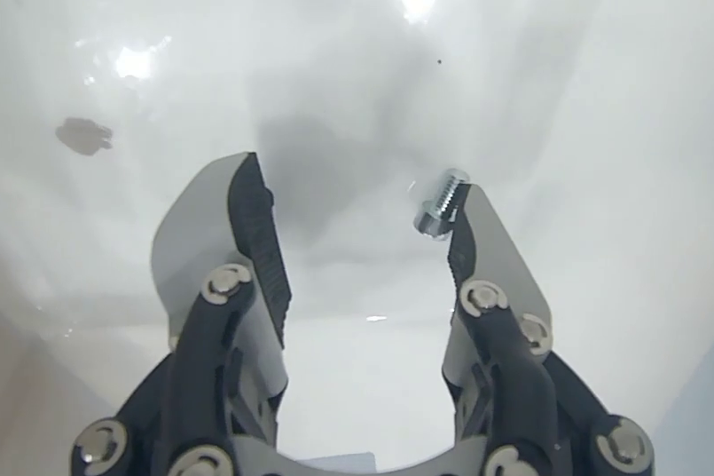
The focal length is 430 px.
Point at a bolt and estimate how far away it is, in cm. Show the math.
Position in the image: (436, 212)
Endpoints: (428, 235), (455, 168)
Span in pixels = √((455 - 428)² + (235 - 168)²) = 72 px
Real span ≈ 2.5 cm
Depth = focal length · real span / span in pixels = 430 · 2.5 / 72 = 14.9 cm
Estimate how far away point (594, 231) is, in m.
0.159
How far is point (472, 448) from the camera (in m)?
0.066
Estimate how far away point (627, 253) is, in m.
0.168
